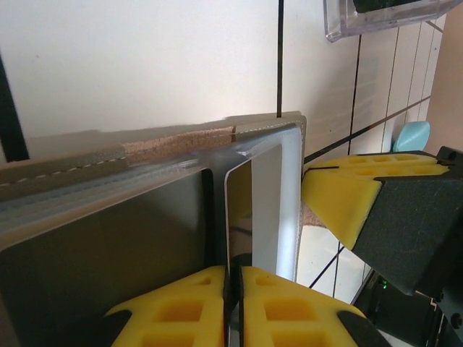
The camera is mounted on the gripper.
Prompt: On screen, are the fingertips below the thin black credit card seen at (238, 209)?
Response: Yes.

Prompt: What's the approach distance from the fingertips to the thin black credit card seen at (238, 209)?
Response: Approximately 0.012 meters.

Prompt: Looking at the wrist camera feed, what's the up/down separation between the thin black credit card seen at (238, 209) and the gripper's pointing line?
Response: Up 0.019 meters.

